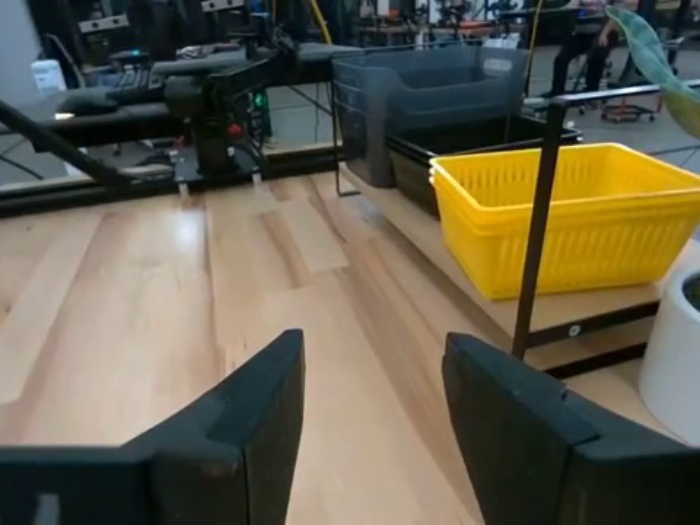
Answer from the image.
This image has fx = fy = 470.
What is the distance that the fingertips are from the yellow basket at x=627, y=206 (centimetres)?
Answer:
24.0 centimetres
